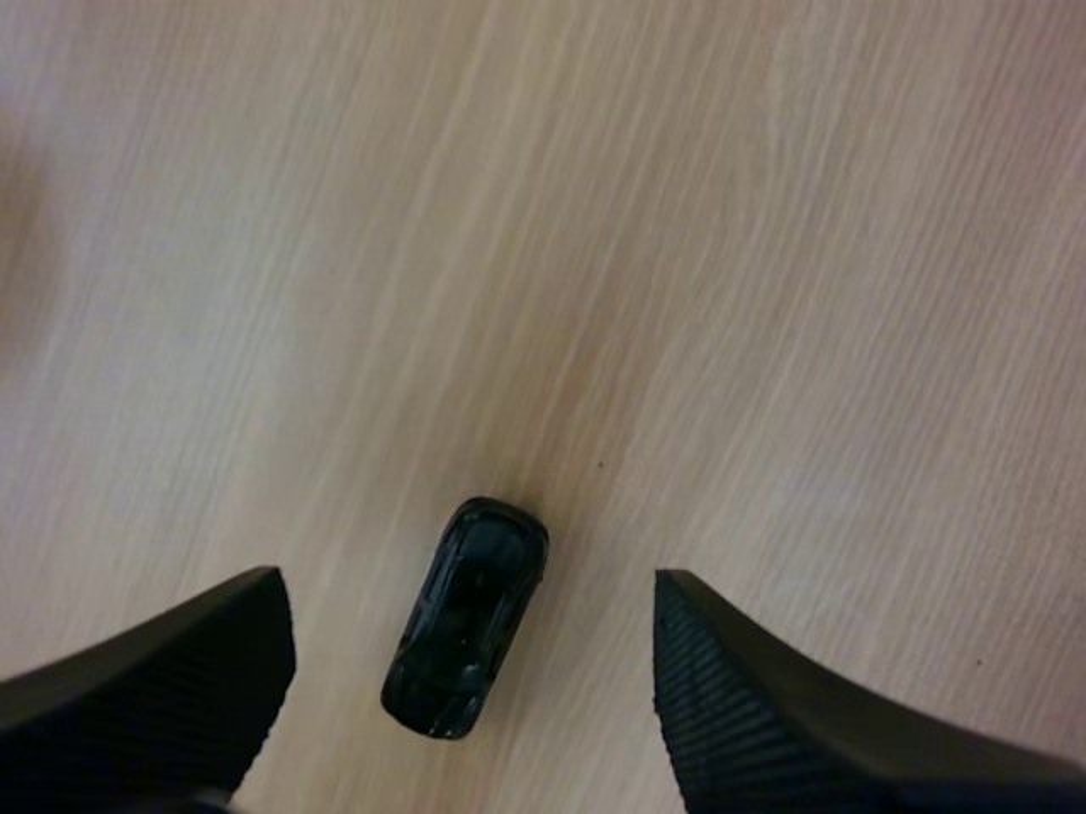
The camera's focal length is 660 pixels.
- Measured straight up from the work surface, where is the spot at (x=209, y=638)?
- 98 millimetres
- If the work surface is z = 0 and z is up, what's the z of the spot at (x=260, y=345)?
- 0 millimetres
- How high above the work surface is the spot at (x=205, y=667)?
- 99 millimetres
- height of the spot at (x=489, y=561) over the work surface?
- 17 millimetres
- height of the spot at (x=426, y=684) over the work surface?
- 19 millimetres
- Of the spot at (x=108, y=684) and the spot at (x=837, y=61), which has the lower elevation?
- The spot at (x=837, y=61)
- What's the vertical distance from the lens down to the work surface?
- 184 millimetres
